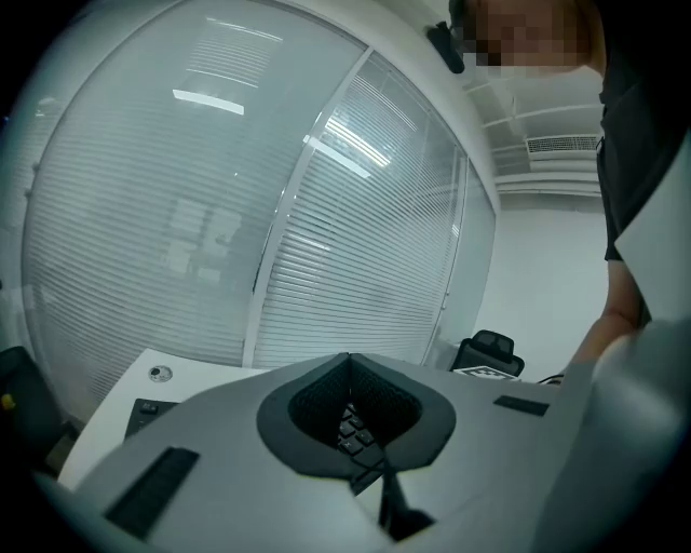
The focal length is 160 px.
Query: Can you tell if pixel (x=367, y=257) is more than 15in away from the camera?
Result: yep
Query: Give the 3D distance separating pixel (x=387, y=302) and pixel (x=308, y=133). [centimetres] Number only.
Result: 71.0
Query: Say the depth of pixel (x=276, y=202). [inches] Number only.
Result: 16.4
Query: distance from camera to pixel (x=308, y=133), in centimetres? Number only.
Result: 41.6
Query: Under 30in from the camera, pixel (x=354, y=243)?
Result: yep
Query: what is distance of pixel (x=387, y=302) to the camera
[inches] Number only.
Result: 27.6
